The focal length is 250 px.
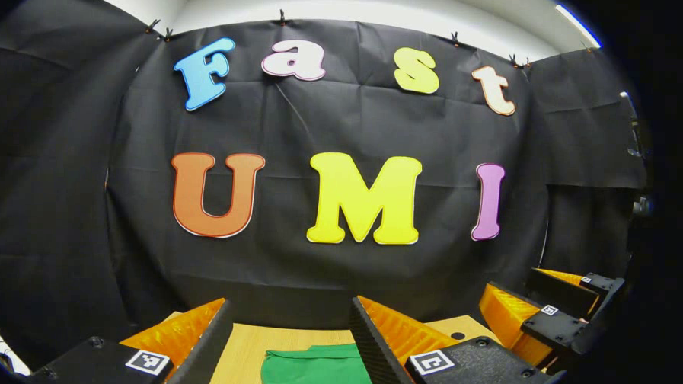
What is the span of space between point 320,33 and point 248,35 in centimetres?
27.4

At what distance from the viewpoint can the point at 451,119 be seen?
32.07 inches

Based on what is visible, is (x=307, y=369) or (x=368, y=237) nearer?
(x=307, y=369)

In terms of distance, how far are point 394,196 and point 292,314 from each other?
0.526 m

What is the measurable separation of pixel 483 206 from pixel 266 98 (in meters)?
0.858

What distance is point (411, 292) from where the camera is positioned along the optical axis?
721 millimetres

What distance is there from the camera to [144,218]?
1.995 ft

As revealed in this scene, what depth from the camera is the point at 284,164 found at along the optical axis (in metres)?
0.708

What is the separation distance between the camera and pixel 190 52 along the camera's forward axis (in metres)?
0.665

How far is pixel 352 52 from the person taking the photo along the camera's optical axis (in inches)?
29.90

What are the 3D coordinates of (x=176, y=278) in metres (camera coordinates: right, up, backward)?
(-0.535, -0.326, -0.620)

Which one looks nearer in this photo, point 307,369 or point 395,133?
point 307,369

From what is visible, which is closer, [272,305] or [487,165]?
[272,305]

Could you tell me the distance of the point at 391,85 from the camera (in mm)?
780

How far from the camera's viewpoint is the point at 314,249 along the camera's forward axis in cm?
69.0

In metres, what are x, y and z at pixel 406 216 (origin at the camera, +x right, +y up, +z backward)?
(0.205, -0.084, -0.735)

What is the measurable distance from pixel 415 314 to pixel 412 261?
0.232 metres

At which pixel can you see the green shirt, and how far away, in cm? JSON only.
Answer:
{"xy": [318, 381], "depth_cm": 40.9}
